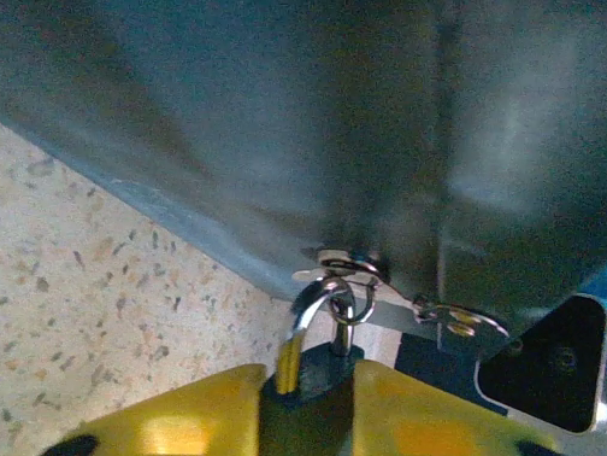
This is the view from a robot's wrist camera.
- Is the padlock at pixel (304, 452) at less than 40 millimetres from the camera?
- no
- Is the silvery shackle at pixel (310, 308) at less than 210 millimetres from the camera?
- yes
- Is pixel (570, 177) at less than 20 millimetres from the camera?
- no
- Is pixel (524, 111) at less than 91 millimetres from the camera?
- yes
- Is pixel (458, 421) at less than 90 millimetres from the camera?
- yes
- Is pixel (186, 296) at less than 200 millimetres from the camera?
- yes
